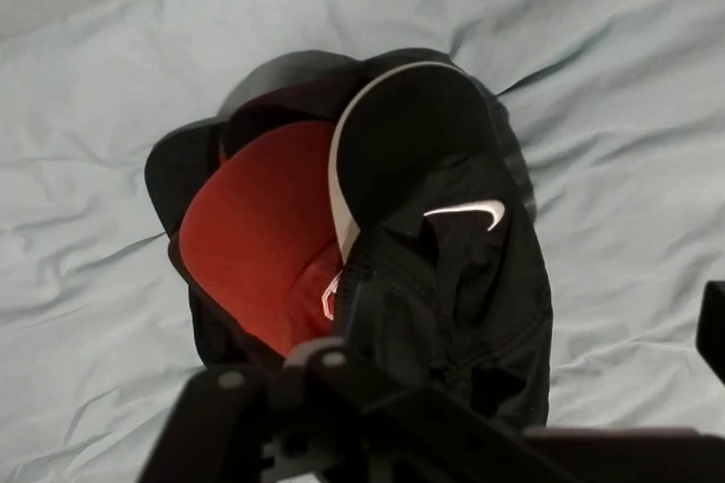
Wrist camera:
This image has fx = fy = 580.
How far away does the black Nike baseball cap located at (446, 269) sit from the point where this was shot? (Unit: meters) 0.339 meters
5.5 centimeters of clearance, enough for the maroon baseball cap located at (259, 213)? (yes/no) no
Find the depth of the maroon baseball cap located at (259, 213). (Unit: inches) 12.7 inches
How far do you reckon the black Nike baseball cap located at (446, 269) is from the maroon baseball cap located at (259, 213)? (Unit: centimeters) 11.0 centimeters
